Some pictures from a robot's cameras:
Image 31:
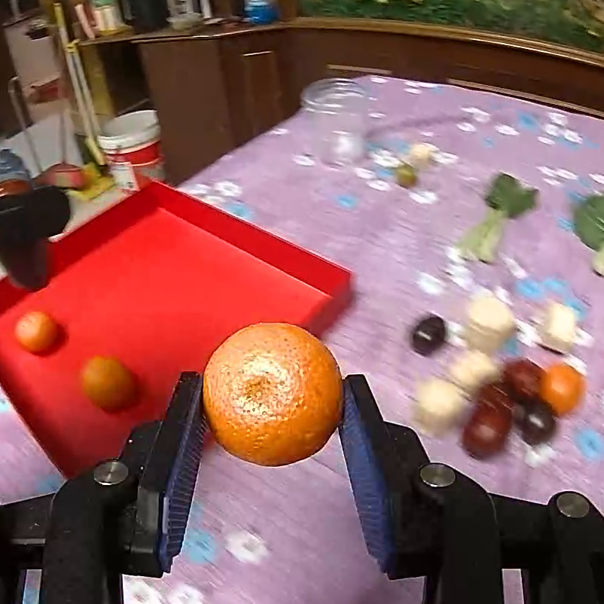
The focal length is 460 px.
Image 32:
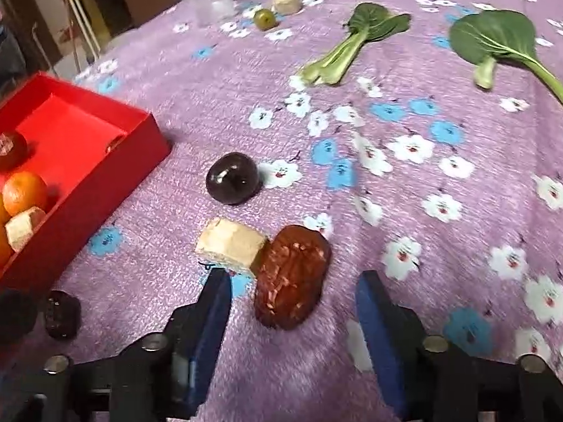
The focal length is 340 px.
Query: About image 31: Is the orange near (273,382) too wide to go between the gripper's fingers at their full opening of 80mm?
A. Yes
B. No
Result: B
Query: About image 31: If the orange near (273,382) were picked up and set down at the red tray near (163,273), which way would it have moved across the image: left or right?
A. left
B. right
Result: A
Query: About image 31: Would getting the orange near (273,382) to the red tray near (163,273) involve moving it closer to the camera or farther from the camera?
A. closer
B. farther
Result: B
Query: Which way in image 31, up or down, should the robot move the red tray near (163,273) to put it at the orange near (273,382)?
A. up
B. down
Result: B
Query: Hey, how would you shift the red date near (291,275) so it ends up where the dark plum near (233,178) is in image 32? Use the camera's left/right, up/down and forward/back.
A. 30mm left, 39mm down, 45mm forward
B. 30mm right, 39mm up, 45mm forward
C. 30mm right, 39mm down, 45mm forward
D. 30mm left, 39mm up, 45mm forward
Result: D
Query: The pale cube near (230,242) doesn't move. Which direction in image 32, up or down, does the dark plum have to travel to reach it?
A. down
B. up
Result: A
